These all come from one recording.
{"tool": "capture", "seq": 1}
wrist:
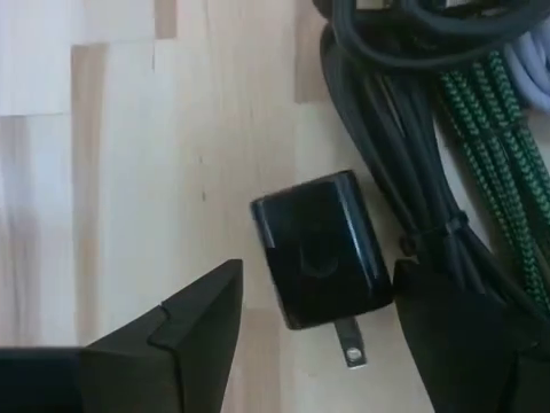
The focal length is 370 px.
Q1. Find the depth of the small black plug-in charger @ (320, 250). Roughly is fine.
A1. approx. 10 centimeters

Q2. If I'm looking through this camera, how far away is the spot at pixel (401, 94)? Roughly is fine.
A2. approx. 10 centimeters

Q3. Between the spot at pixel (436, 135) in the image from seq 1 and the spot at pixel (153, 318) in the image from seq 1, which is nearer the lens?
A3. the spot at pixel (153, 318) in the image from seq 1

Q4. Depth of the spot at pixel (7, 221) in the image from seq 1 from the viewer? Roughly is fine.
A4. approx. 15 centimeters

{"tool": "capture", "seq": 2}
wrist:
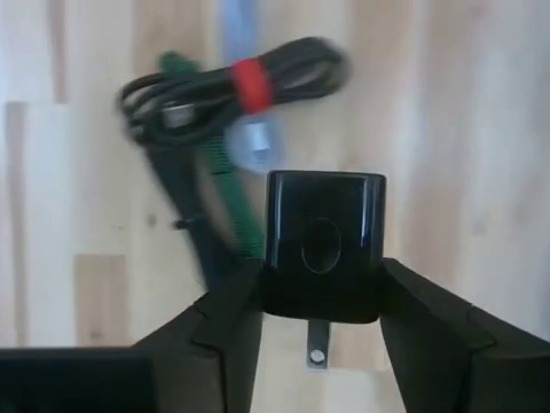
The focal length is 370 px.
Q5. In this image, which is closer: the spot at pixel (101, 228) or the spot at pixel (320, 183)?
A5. the spot at pixel (320, 183)

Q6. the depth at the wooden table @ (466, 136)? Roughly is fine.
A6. approx. 23 centimeters

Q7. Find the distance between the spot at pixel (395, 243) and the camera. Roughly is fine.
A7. approx. 24 centimeters

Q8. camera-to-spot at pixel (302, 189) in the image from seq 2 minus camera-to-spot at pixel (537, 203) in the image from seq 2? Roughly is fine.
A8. approx. -13 centimeters

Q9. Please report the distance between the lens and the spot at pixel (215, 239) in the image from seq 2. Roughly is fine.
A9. approx. 23 centimeters

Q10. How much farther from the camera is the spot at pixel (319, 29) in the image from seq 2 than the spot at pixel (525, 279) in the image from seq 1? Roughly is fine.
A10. 12 centimeters

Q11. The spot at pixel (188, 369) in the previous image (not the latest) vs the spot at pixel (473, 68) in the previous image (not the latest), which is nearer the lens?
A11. the spot at pixel (188, 369) in the previous image (not the latest)

